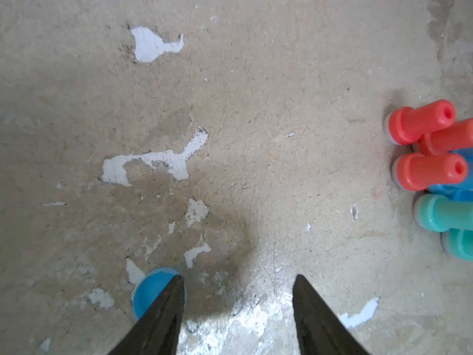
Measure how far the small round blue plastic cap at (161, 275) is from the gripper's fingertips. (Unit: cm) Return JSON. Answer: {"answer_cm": 4.3}
